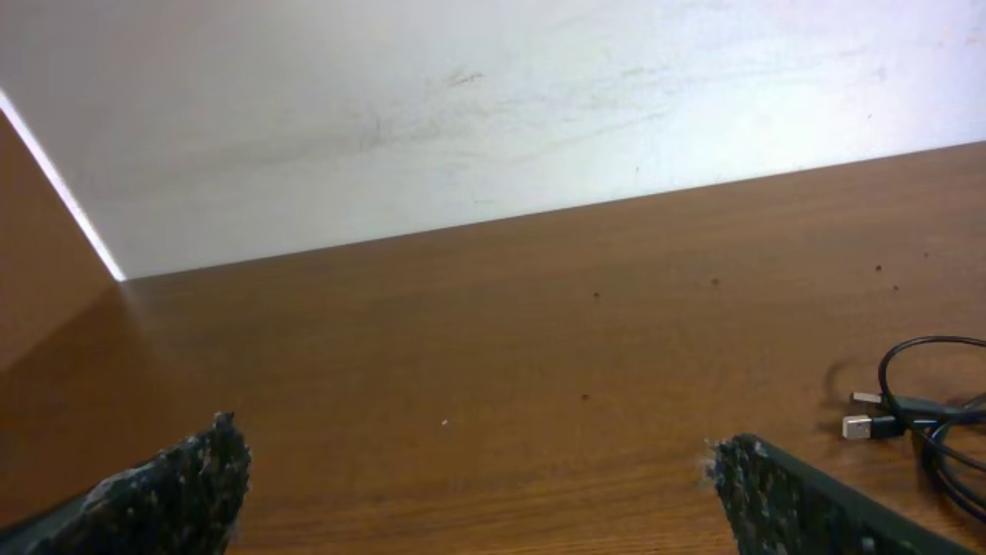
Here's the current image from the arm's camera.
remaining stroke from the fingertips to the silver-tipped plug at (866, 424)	14 centimetres.
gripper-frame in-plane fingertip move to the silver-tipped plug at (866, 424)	Right: 21 centimetres; down: 12 centimetres.
